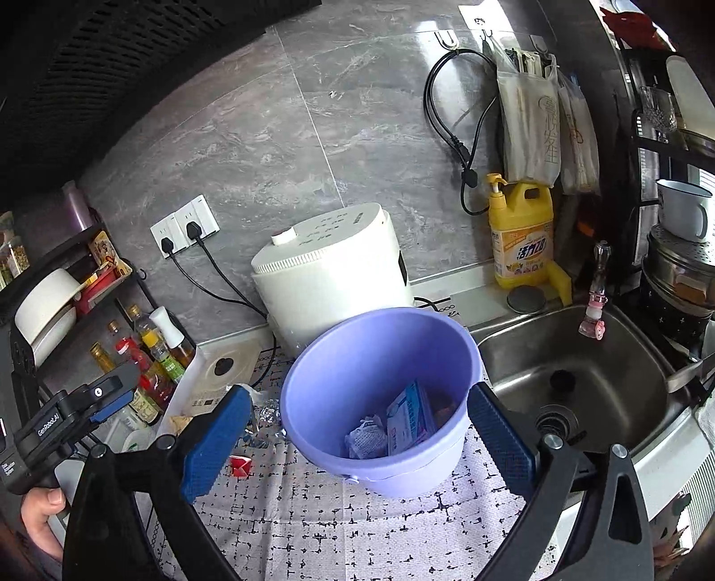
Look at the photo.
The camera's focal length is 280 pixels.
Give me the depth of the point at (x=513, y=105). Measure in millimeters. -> 324 mm
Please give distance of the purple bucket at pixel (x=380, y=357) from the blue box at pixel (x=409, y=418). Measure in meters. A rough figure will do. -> 0.09 m
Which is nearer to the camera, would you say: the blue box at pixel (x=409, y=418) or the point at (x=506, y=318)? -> the blue box at pixel (x=409, y=418)
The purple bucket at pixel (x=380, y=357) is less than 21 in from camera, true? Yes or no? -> yes
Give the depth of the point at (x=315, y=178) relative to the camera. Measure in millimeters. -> 469 mm
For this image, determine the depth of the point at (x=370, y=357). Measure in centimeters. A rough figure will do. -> 34 cm
